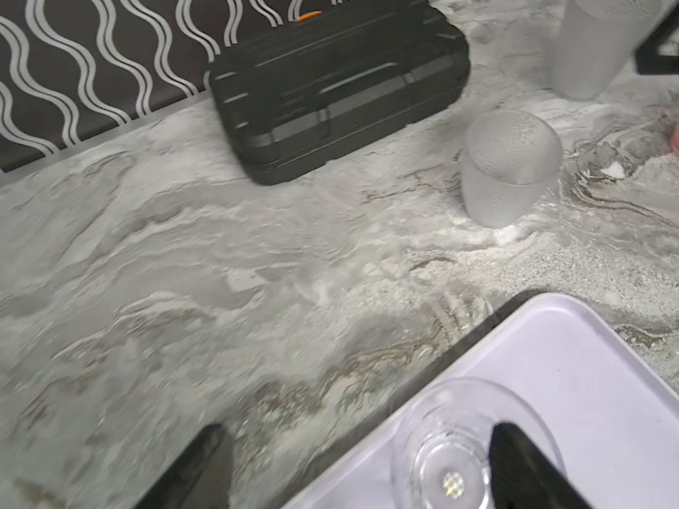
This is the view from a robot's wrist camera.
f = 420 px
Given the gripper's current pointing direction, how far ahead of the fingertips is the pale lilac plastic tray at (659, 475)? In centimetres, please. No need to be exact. roughly 11 centimetres
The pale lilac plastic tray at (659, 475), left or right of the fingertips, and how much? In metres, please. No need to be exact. right by 0.19 metres
